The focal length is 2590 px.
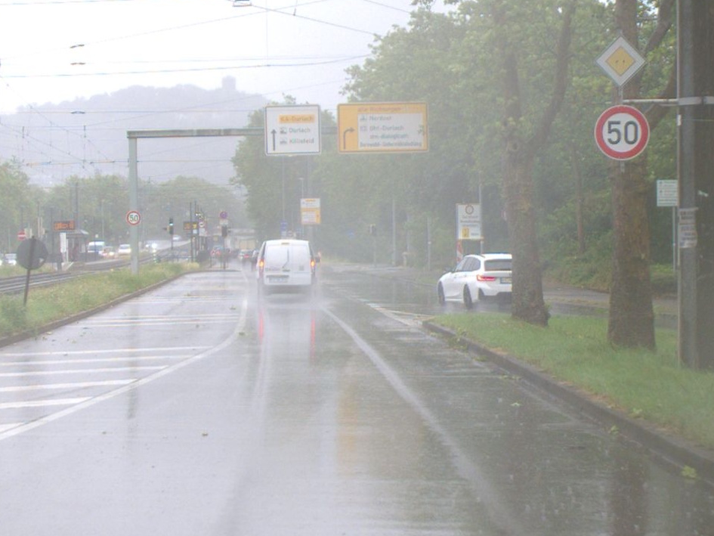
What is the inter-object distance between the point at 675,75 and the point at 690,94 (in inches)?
94.2

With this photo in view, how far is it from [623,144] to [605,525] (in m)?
4.12

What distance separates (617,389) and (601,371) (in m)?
2.12

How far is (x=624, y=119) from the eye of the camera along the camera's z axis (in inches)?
1106

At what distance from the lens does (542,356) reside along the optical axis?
1285 inches

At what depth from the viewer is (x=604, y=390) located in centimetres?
2821

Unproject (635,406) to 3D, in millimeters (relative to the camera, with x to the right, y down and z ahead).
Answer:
(2447, 1210, 22753)

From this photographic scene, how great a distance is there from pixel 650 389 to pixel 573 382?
445 cm

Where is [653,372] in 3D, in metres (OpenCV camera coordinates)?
(3.05, 1.07, 26.63)

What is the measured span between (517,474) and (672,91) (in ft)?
14.6

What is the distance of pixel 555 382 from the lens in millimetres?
28755

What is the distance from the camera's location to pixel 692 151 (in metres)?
28.0

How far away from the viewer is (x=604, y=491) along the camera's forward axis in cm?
2805

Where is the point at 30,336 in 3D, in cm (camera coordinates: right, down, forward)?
(-502, 104, 3972)

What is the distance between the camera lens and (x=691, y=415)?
20.3 m

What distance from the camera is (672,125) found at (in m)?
28.0

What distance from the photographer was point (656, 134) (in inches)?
1106
